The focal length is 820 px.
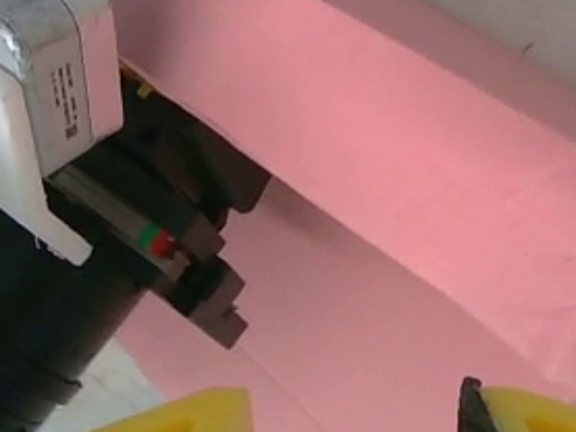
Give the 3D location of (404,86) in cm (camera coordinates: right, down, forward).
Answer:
(2.5, -2.8, 17.2)

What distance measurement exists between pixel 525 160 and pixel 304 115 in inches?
2.12

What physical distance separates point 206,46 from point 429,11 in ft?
0.273

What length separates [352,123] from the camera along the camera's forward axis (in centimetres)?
18.2

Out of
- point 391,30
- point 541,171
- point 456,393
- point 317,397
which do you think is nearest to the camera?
point 541,171

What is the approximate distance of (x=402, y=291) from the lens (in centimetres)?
27.2

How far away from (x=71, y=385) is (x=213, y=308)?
0.144 feet

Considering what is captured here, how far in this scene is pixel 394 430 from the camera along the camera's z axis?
276 mm

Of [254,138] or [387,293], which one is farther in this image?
[387,293]

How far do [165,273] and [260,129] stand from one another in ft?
0.151

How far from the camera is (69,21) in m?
0.166

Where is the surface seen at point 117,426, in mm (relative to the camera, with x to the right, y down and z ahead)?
(-16, 20, 83)

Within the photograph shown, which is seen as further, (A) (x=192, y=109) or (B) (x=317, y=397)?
(B) (x=317, y=397)

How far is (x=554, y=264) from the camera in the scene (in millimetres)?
158

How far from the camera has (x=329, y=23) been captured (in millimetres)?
184

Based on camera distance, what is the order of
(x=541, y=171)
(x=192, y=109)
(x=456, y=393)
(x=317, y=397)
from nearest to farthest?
1. (x=541, y=171)
2. (x=192, y=109)
3. (x=456, y=393)
4. (x=317, y=397)

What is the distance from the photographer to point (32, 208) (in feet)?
0.627

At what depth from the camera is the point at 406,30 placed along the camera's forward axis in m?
0.192

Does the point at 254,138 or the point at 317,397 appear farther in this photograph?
the point at 317,397

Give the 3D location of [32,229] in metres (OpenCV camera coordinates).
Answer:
(-0.059, 0.003, 0.197)

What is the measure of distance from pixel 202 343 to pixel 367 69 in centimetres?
17.3

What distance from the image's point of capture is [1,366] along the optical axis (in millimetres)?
218
